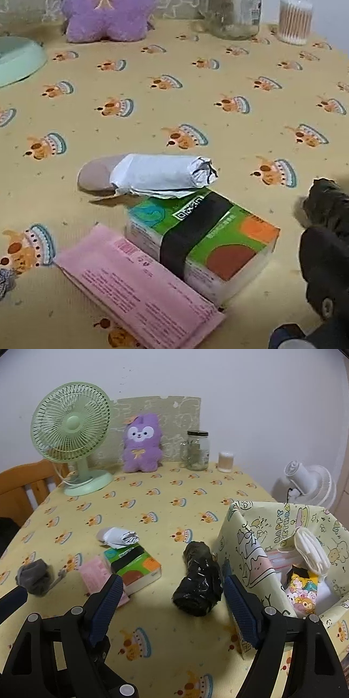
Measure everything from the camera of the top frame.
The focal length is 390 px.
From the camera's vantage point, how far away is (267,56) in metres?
0.521

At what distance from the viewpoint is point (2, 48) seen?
1.506 feet

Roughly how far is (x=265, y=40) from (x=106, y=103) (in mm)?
343

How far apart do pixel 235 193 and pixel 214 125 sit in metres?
0.095

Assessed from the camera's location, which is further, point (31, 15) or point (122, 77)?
point (31, 15)

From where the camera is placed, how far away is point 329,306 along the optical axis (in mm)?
84

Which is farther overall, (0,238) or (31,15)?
(31,15)

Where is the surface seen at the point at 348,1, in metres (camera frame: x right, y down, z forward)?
(0.373, -0.368, 0.697)

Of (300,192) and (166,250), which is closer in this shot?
(166,250)

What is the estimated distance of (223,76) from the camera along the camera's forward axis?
44.5 cm

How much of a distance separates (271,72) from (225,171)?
23.5cm

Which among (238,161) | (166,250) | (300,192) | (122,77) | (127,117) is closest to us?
(166,250)

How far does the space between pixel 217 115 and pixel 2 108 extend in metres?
0.215

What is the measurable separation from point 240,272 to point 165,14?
0.564 metres

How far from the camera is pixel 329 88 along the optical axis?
0.446 meters

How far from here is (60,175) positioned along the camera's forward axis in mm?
279

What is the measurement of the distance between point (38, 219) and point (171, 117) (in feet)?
0.547

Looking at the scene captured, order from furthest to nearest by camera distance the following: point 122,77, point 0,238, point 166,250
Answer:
1. point 122,77
2. point 0,238
3. point 166,250

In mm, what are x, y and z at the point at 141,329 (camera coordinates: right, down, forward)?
(-15, 74, 174)

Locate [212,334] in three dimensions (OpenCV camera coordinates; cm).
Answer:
(2.1, 8.0, 18.2)

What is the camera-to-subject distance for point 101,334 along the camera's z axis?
0.581 ft

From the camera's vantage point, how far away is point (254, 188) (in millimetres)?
278

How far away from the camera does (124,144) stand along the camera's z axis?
0.316 metres
